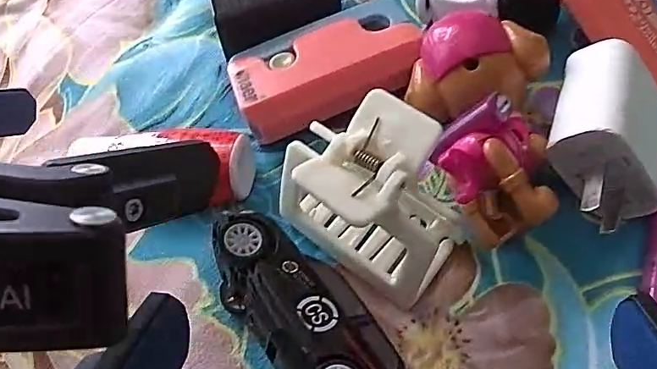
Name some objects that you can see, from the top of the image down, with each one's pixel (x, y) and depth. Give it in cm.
1. pink toy dog figurine: [477, 69], 15.8 cm
2. white plastic clip: [358, 199], 12.0 cm

